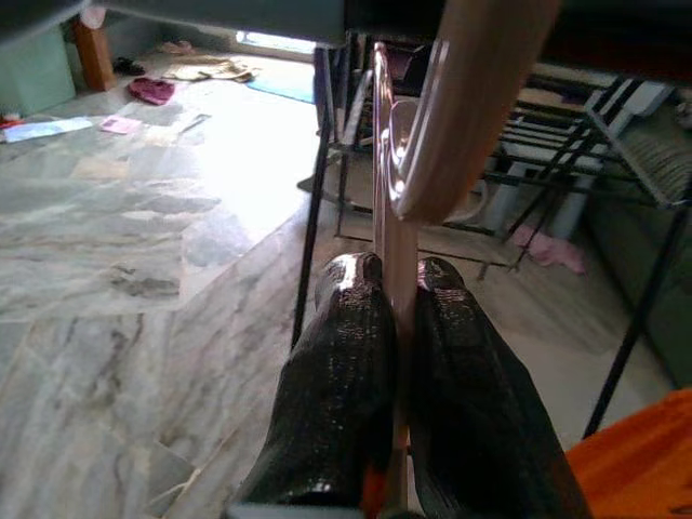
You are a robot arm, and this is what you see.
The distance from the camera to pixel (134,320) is 1002 mm.
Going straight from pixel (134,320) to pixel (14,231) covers 481 mm.
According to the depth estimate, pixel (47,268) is 1081 mm from the camera.
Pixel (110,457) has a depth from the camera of 785 mm.
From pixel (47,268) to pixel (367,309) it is 1258 mm.
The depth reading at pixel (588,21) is 53 mm.
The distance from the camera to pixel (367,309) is 69 mm.
